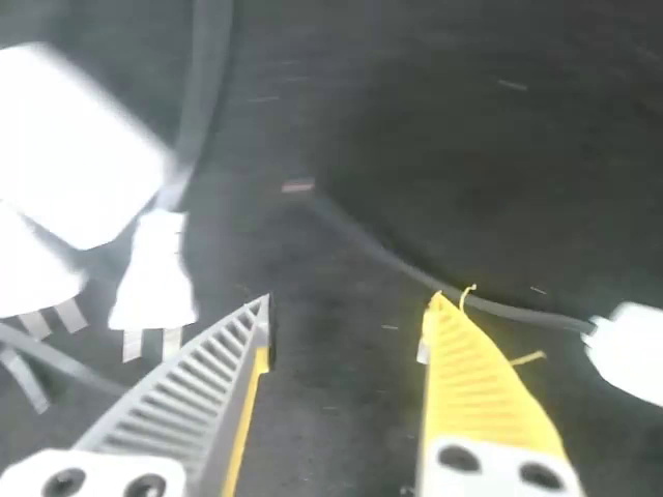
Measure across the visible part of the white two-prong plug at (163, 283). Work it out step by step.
Actual size ≈ 2.4 cm
Edges: (118, 286), (189, 282)
Size in pixels = √((189 - 118)² + (286 - 282)²) = 71 px
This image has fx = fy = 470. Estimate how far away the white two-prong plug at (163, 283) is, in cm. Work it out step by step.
Distance = focal length × actual size / size in pixels = 470 × 2.4 / 71 = 15.9 cm
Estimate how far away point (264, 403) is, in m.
0.191
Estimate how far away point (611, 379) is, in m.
0.182
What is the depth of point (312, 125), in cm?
13.8
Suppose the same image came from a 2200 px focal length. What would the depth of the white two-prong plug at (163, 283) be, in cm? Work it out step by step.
Distance = focal length × actual size / size in pixels = 2200 × 2.4 / 71 = 74.4 cm
